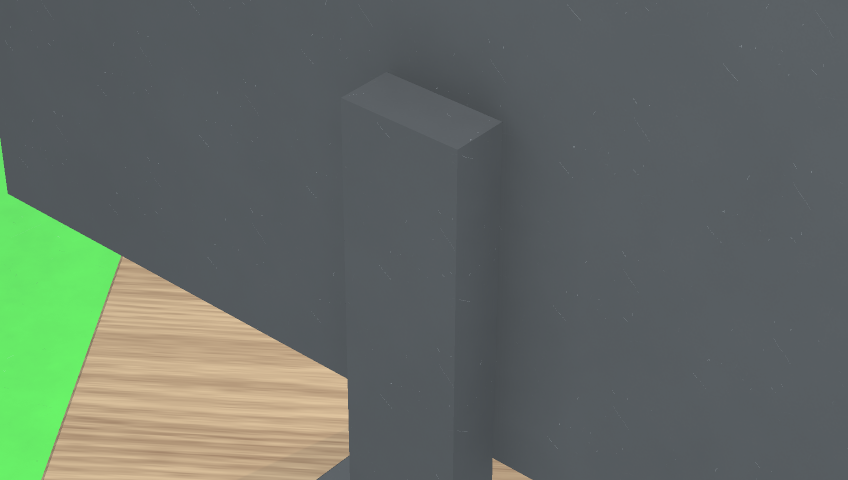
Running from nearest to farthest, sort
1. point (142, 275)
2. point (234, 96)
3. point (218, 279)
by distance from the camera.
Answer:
point (234, 96) → point (218, 279) → point (142, 275)

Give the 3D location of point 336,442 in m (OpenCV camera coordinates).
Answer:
(-0.044, 0.101, 1.010)

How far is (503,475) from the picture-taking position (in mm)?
989

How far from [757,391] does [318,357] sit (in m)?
0.228

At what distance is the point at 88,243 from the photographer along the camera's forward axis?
7.348 feet

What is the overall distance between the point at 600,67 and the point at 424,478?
0.204 metres

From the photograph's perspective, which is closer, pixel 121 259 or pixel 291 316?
pixel 291 316

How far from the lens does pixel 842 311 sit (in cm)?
65.8

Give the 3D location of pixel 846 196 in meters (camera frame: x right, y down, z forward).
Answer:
(0.133, -0.014, 0.636)

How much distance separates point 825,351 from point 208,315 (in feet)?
1.621

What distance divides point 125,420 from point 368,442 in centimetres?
24.2

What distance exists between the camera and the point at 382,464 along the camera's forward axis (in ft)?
2.687

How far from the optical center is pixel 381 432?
810mm

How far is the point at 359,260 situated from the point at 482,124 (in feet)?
0.273

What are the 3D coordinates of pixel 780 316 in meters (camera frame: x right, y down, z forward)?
(0.119, 0.026, 0.677)

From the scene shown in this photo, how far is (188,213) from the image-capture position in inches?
34.64

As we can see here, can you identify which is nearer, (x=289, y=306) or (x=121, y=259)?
(x=289, y=306)

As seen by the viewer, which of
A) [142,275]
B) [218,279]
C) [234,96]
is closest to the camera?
[234,96]

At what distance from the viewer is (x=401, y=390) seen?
789 mm

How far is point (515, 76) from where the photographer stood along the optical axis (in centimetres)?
71.0

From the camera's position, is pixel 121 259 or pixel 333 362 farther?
pixel 121 259

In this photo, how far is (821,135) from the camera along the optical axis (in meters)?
0.632

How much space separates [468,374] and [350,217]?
7.5cm
